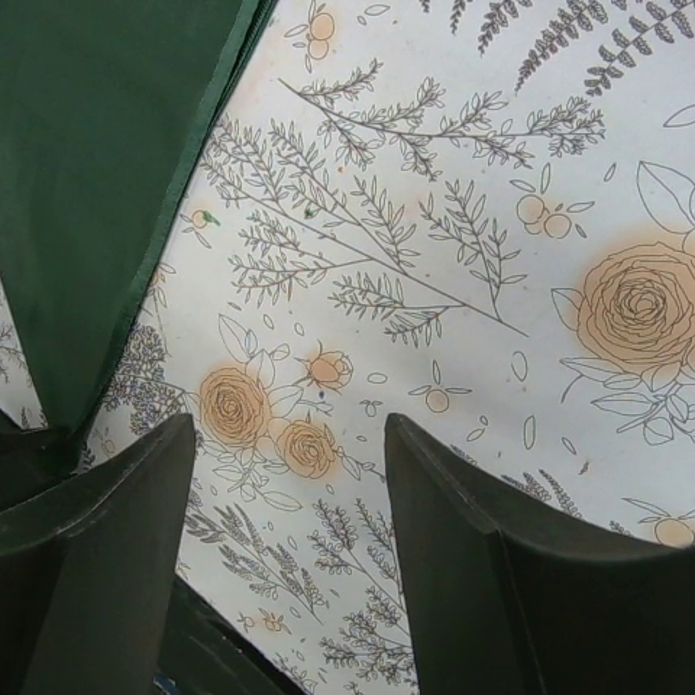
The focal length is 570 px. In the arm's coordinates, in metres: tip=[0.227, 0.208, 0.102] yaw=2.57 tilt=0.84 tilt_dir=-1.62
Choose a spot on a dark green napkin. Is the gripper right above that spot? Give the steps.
Dark green napkin: pixel (91, 102)
Spot straight below the gripper: (400, 369)
Gap right in the image: about -0.158 m
Gap up in the image: about 0.118 m
Image right, in the arm's axes = (cos(yaw), sin(yaw)) = (cos(2.57), sin(2.57)) = (-0.841, 0.541)
Image up, in the arm's axes = (-sin(yaw), cos(yaw)) = (-0.541, -0.841)
Move = gap right * image right + gap up * image up = -0.158 * (-0.841, 0.541) + 0.118 * (-0.541, -0.841) = (0.069, -0.185) m
Target = tip + move = (0.227, 0.208) + (0.069, -0.185) = (0.296, 0.023) m
Distance to move = sqrt(0.069^2 + (-0.185)^2) = 0.197 m
Lined up (within 0.02 m)? 0.197 >= 0.02, so no
